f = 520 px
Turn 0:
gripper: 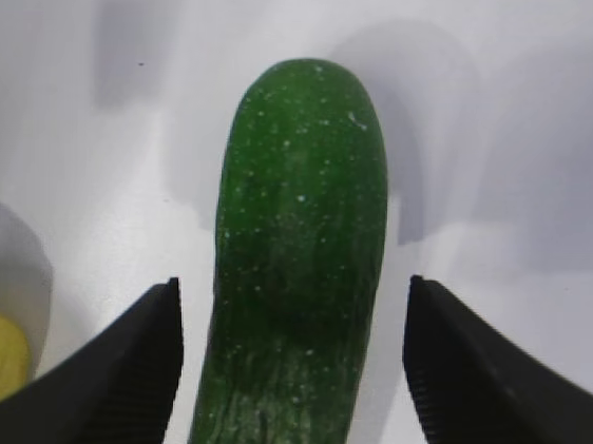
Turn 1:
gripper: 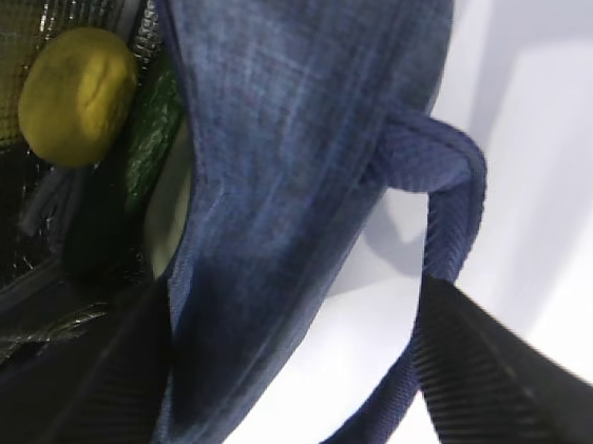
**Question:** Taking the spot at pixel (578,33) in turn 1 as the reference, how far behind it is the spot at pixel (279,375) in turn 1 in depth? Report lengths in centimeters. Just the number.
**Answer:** 7.5

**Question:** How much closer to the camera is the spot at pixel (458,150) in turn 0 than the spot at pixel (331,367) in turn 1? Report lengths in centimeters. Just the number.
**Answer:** 11.5

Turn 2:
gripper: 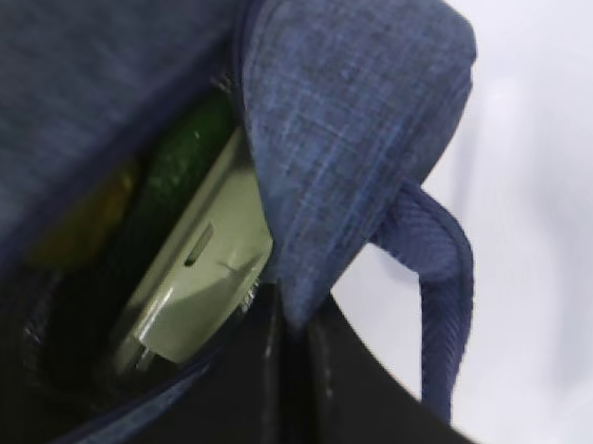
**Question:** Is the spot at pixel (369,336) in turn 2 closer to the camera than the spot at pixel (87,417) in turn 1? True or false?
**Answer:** False

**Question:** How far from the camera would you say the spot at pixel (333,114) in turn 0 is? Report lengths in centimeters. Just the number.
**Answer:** 12.1

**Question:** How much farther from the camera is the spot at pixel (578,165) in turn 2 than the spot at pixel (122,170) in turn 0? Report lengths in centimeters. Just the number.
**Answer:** 16.4

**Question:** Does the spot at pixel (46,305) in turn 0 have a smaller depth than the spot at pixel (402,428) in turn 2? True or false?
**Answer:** False

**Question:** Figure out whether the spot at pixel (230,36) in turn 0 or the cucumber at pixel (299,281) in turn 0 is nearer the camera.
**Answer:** cucumber at pixel (299,281) in turn 0

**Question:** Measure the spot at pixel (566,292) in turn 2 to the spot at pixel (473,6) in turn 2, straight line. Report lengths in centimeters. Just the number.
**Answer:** 19.9

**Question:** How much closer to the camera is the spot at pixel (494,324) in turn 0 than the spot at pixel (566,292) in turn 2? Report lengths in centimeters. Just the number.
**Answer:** 15.3

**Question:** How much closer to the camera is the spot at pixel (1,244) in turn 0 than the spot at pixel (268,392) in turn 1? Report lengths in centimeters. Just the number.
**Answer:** 12.4

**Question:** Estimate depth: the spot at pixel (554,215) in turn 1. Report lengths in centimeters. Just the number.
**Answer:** 21.5

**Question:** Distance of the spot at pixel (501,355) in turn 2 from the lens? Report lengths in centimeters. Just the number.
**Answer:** 30.7

